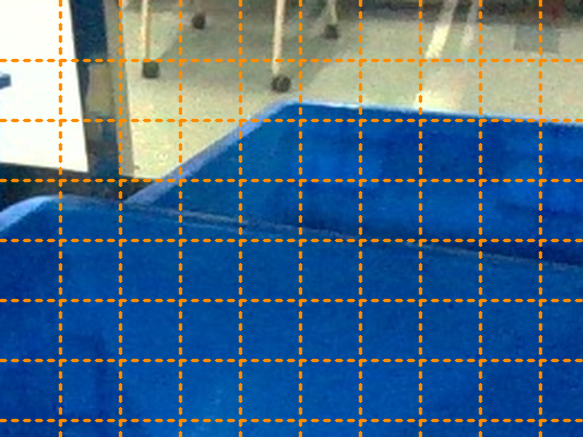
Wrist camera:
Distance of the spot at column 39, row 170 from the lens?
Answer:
987 mm.
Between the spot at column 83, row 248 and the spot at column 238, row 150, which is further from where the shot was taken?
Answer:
The spot at column 238, row 150.
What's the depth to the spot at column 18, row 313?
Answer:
447 mm.
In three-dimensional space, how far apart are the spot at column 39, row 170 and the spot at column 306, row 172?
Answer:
313 mm.
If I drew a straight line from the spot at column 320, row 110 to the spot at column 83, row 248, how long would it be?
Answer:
439 mm.
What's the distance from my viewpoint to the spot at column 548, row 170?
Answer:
848 mm.
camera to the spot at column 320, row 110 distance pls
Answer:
874 mm.
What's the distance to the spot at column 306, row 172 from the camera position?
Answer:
886 mm.
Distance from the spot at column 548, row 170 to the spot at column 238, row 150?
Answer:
296 mm.
